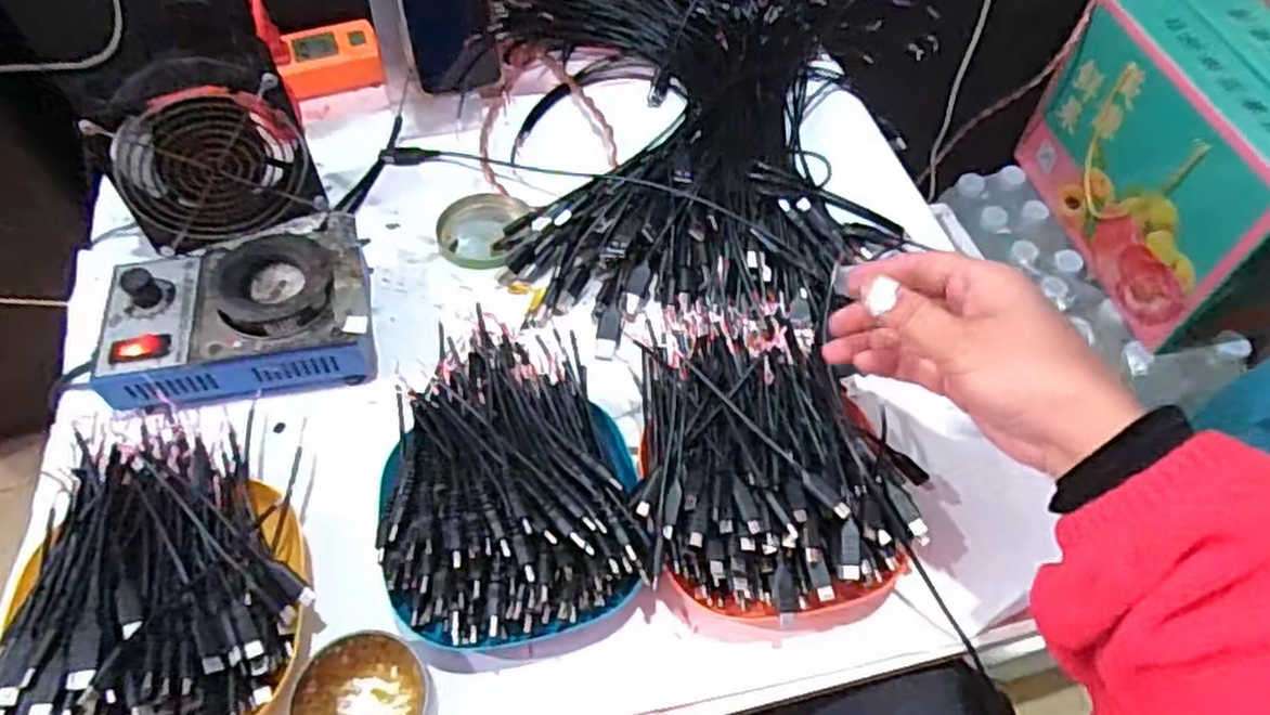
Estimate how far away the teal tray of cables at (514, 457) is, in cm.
44.4
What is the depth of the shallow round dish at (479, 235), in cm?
59.0
